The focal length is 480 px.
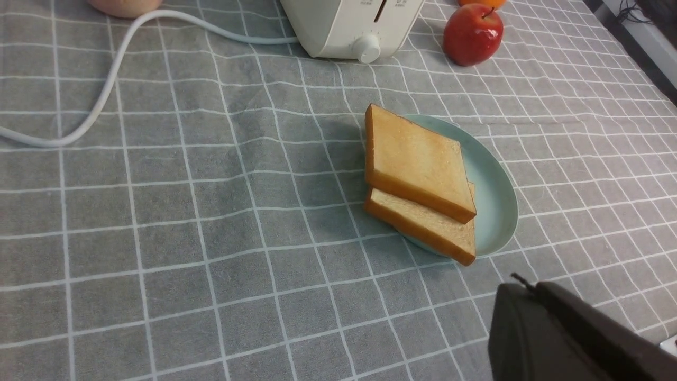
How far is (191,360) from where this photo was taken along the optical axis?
1.126 ft

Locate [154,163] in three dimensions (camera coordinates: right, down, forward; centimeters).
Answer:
(-16.2, -2.8, 41.7)

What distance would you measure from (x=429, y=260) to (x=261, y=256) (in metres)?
0.171

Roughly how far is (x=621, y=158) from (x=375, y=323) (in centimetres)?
51.9

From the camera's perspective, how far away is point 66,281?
34.0 centimetres

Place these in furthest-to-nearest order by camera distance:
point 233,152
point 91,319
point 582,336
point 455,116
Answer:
point 455,116 → point 233,152 → point 91,319 → point 582,336

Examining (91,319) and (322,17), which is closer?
(91,319)

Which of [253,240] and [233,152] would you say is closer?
[253,240]

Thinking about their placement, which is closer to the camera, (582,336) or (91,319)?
(582,336)

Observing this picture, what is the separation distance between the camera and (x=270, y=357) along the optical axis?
0.365 metres

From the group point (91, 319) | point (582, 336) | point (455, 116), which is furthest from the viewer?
point (455, 116)

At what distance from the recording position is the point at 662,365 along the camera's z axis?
7.8 centimetres

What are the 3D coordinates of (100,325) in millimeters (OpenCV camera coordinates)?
(-167, 90, 334)

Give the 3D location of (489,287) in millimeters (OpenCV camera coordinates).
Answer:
(150, 92, 484)

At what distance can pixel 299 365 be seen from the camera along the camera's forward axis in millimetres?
370

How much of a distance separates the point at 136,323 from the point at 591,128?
0.681 m

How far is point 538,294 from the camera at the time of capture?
0.105 m

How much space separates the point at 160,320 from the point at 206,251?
0.215 feet

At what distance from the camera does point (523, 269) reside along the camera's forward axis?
51.6 centimetres

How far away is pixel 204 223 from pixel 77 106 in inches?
6.05

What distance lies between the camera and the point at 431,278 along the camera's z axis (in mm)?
462

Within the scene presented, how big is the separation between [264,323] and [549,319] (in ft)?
1.016

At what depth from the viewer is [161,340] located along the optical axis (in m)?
0.342
